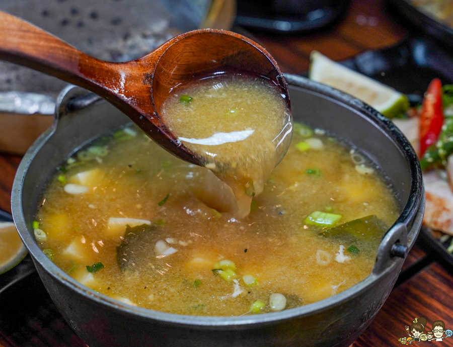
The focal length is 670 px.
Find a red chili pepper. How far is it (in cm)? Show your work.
Location: (431, 115)
Edge pixels: (421, 157), (437, 78)
Span in the image = sqrt((437 - 421)^2 + (157 - 78)^2) = 81 px
Actual span: about 4.6 cm
Distance from the camera = focal length * actual span / span in the image = 670 * 4.6 / 81 = 38.0 cm
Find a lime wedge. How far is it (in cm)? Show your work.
Location: (357, 85)
Edge pixels: (310, 60), (406, 109)
Span in the image = sqrt((406 - 310)^2 + (109 - 60)^2) = 108 px
Actual span: about 6.6 cm
Distance from the camera = focal length * actual span / span in the image = 670 * 6.6 / 108 = 40.9 cm
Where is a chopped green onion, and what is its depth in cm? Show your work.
Location: (322, 219)
Edge pixels: (304, 221), (342, 216)
Span in the image = sqrt((342 - 304)^2 + (221 - 216)^2) = 38 px
Actual span: about 1.6 cm
Distance from the camera = focal length * actual span / span in the image = 670 * 1.6 / 38 = 28.2 cm
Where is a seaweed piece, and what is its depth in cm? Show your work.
Location: (359, 229)
Edge pixels: (320, 233), (387, 226)
Span in the image = sqrt((387 - 320)^2 + (233 - 226)^2) = 67 px
Actual span: about 2.8 cm
Distance from the camera = focal length * actual span / span in the image = 670 * 2.8 / 67 = 28.0 cm
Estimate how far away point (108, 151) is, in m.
0.32
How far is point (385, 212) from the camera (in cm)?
29.0
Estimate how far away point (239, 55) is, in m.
0.28
